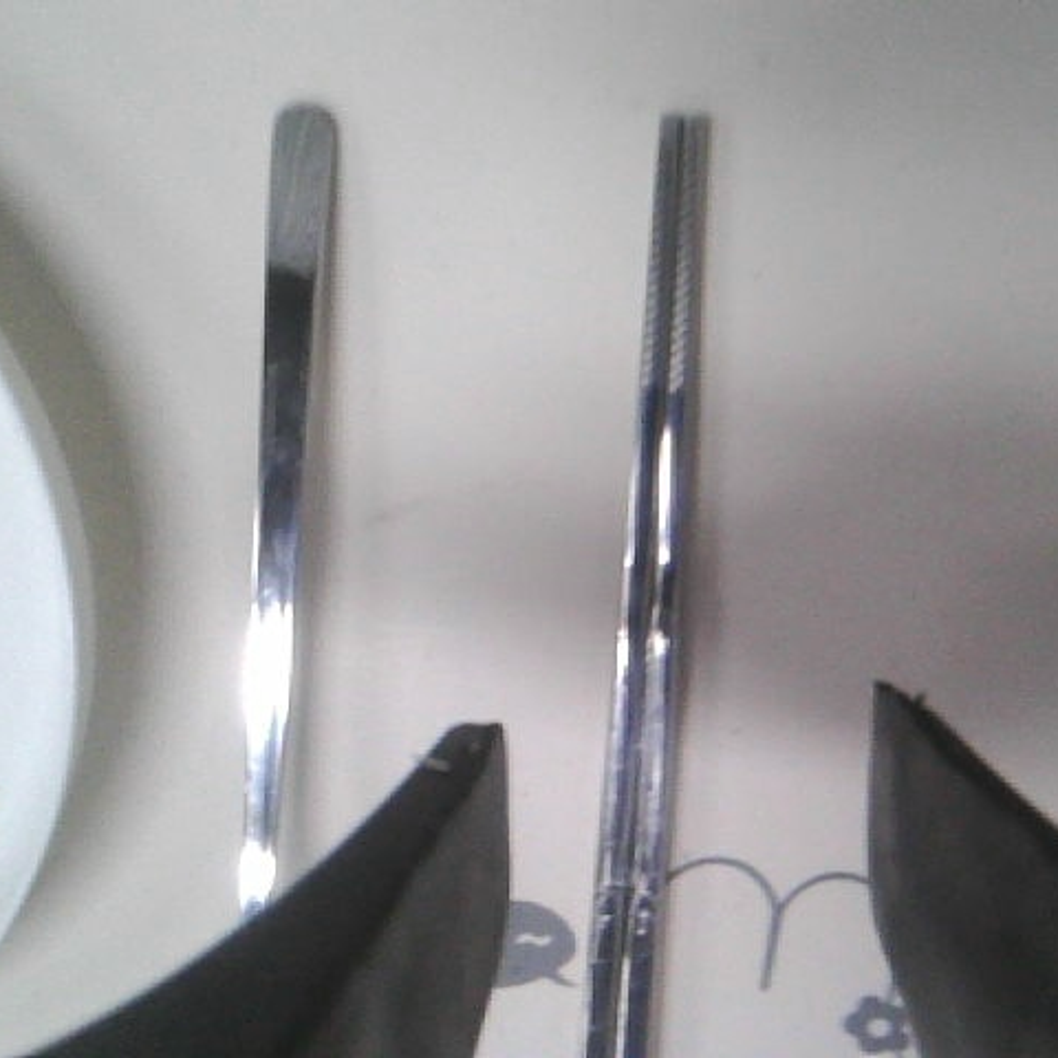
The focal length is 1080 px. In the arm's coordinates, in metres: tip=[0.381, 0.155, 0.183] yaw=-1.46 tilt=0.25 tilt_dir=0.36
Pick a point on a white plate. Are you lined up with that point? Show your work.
White plate: pixel (29, 644)
Spot straight below the gripper: (724, 650)
Error right in the picture ≈ -0.110 m
Error up in the picture ≈ 0.006 m
Picture right, in the arm's axes = (cos(yaw), sin(yaw)) = (cos(-1.46), sin(-1.46)) = (0.111, -0.994)
Picture up, in the arm's axes = (-sin(yaw), cos(yaw)) = (0.994, 0.111)
Move = error right × picture right + error up × picture up = -0.110 × (0.111, -0.994) + 0.006 × (0.994, 0.111) = (-0.006, 0.110) m
Target = tip + move = (0.381, 0.155) + (-0.006, 0.110) = (0.375, 0.265) m
Length of the move = √((-0.006)² + 0.110²) = 0.110 m
Lined up (within 0.02 m)? 0.110 ≥ 0.02, so no
